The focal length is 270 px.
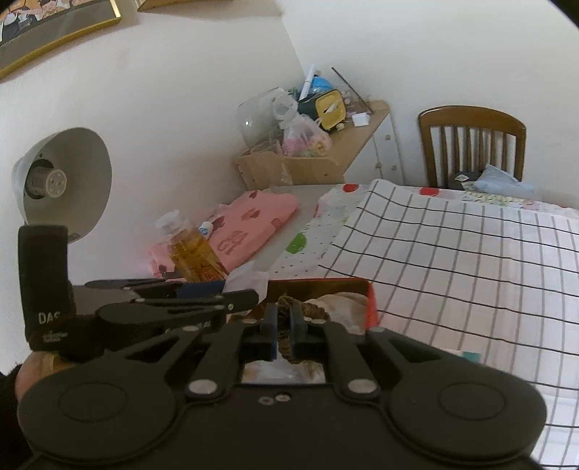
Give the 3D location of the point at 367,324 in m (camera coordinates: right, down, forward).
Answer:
(0.089, 0.084, 0.274)

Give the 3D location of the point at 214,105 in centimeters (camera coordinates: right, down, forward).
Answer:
(-21.9, -44.0, 73.7)

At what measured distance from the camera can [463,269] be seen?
33.7cm

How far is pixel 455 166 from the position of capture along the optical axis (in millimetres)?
936

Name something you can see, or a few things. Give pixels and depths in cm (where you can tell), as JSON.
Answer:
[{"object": "brown braided cord", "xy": [286, 340]}, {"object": "lamp", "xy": [65, 181], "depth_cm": 24.5}, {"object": "red-rimmed box", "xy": [373, 304], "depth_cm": 30.8}]

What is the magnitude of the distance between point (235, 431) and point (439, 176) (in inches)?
49.44

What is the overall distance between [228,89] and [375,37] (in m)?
0.637

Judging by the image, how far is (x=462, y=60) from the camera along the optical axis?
66.4 cm

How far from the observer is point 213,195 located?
0.790 meters

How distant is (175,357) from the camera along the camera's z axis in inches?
2.63

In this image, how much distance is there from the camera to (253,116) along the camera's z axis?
2.344 feet

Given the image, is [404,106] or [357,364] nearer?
[357,364]

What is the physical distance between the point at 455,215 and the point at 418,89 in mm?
768

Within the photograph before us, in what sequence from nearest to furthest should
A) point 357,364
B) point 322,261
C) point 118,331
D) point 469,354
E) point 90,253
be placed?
point 357,364 → point 118,331 → point 469,354 → point 322,261 → point 90,253

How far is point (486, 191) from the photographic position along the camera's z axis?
69.4 cm

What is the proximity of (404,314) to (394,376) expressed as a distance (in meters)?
0.303

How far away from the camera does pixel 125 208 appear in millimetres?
584

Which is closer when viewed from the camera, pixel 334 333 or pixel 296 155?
pixel 334 333
